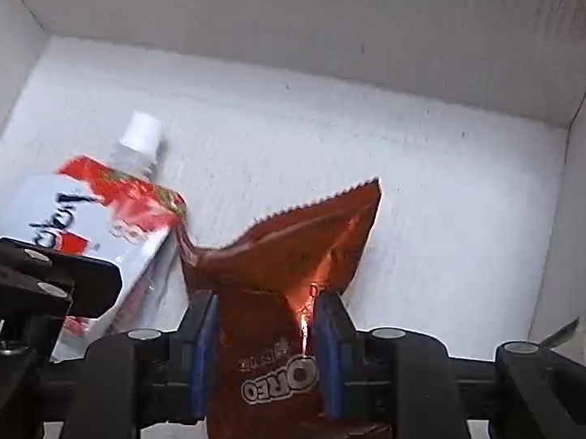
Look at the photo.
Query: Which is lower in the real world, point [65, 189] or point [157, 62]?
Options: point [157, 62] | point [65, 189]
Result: point [157, 62]
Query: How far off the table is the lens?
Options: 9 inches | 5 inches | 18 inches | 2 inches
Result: 9 inches
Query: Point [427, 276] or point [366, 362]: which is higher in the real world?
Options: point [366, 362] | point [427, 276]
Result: point [366, 362]
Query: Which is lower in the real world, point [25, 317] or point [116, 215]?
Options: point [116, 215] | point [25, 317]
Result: point [116, 215]
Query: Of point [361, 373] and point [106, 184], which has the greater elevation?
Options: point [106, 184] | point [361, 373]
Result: point [361, 373]
